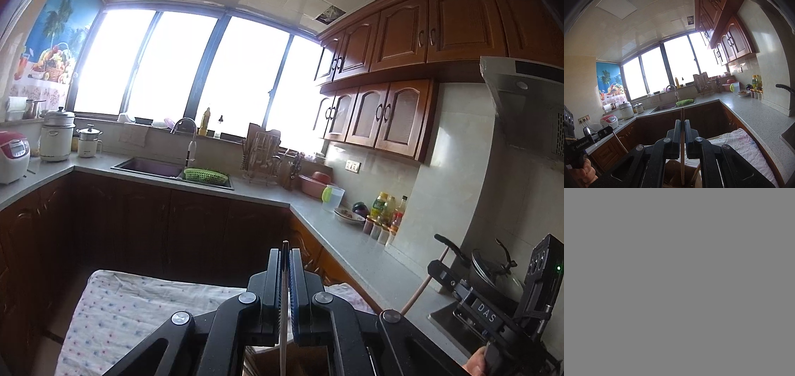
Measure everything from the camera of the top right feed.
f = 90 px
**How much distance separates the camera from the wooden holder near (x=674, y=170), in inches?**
I'd say 8.6 inches.

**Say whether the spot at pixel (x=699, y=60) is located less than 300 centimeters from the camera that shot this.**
yes

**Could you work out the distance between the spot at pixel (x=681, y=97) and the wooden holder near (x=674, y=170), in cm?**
Close to 151.6 centimeters.

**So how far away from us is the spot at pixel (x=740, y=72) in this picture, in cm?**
Estimated at 120.6 centimeters.

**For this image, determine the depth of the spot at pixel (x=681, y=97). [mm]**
1714 millimeters or so.

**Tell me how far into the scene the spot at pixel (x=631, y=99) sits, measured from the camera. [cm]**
Looks like 214.6 centimeters.

